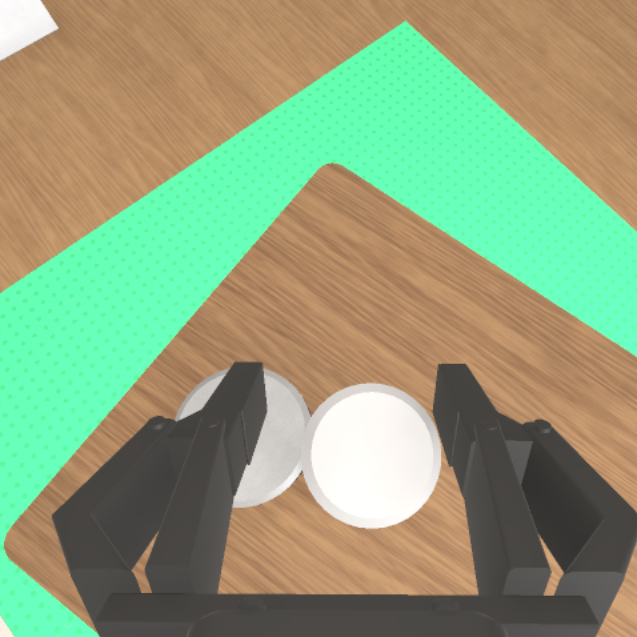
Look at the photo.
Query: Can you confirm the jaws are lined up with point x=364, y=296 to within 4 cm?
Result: Yes.
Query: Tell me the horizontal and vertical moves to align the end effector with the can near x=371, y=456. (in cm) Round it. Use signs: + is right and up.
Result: 1, -2
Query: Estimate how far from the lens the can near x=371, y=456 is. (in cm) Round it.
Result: 15
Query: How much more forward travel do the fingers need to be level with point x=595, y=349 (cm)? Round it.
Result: 14
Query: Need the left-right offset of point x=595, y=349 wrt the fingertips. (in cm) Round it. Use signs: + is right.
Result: 18
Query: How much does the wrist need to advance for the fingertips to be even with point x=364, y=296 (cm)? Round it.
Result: 16
